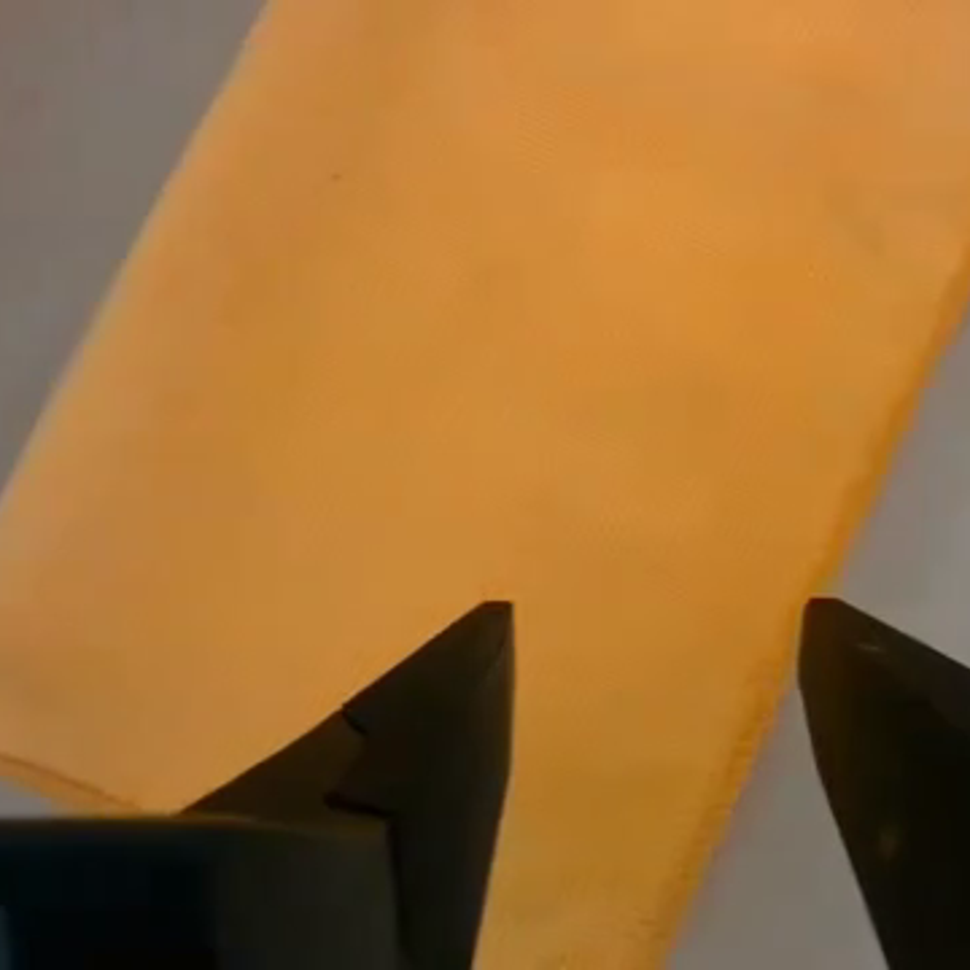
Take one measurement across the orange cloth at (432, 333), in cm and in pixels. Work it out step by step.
Real size ≈ 16.0 cm
Edge pixels: (161, 205), (850, 531)
Apparent size = √((850 − 161)² + (531 − 205)²) = 762 px
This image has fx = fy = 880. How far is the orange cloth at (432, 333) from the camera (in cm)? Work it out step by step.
Depth = focal length × real size ÷ apparent size = 880 × 16.0 ÷ 762 = 18.5 cm
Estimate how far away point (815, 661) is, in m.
0.097
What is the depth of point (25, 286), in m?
0.183
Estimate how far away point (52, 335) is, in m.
0.182
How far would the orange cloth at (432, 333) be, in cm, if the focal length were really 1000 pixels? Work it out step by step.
Depth = focal length × real size ÷ apparent size = 1000 × 16.0 ÷ 762 = 21.0 cm
